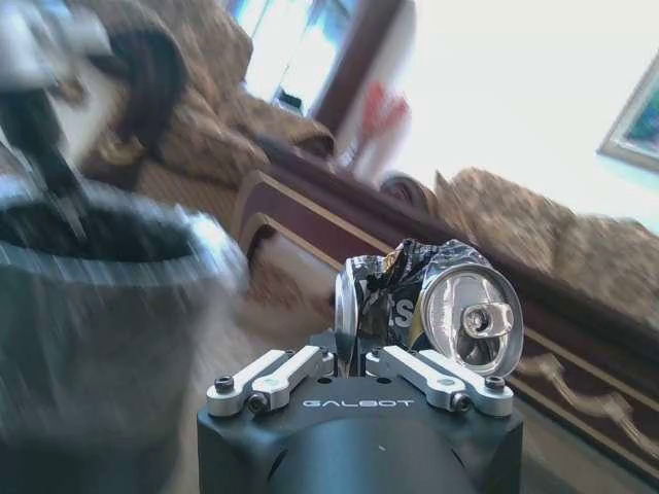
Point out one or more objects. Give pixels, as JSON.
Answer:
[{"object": "crushed can", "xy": [431, 307]}]

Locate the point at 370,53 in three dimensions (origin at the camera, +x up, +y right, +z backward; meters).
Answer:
(1.569, 0.365, -3.199)

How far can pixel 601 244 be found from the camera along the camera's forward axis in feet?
7.078

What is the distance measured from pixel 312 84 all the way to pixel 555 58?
1.714 metres

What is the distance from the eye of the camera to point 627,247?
2106 mm

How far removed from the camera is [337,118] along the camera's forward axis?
3.287m

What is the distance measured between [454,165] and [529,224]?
819 mm

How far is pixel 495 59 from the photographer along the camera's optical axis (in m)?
2.805

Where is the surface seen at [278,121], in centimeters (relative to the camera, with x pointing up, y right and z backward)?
(57.9, -20.8, -182.7)

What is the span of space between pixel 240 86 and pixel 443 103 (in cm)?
160.7

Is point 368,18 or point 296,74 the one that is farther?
point 296,74

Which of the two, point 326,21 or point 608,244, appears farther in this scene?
point 326,21

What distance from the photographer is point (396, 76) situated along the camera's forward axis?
318.0cm

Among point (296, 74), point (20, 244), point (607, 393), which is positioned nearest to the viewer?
point (20, 244)

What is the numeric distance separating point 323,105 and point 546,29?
1586mm

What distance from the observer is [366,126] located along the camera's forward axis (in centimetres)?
307.2

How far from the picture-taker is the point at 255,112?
1.914 meters

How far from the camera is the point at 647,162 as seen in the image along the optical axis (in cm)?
231.8
